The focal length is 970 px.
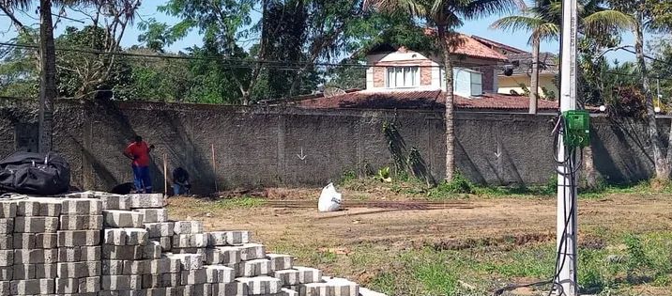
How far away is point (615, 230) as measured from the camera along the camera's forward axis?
1889 cm

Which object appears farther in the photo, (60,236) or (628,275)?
(628,275)

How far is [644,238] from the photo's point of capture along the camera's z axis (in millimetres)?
17390

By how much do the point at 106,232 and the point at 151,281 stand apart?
49 cm

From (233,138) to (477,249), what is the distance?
1165cm

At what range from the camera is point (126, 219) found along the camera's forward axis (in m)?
7.12

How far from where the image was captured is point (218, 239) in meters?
7.83

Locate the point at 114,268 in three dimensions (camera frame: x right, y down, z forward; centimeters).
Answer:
(-157, 85, 688)

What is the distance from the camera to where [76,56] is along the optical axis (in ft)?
109

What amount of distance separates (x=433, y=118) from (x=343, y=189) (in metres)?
4.22

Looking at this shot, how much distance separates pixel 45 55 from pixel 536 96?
1703 cm

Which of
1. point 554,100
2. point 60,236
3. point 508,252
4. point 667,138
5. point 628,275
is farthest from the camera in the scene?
point 554,100

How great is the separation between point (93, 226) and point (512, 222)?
48.6 feet

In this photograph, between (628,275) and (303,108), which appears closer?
(628,275)

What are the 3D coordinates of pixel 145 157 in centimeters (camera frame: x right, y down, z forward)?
(-461, 23, 2350)

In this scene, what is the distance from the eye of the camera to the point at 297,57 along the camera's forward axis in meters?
40.3

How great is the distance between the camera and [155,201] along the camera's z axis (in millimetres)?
7517

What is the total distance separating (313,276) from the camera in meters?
8.29

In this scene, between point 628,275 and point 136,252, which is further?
point 628,275

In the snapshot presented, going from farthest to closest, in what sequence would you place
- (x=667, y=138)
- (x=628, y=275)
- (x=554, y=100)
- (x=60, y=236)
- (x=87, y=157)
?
(x=554, y=100), (x=667, y=138), (x=87, y=157), (x=628, y=275), (x=60, y=236)

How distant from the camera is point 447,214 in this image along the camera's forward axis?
2212 centimetres

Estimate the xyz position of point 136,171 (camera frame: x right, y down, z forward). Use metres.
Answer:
(-4.82, 0.56, 23.39)

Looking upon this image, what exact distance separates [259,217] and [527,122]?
1426 cm
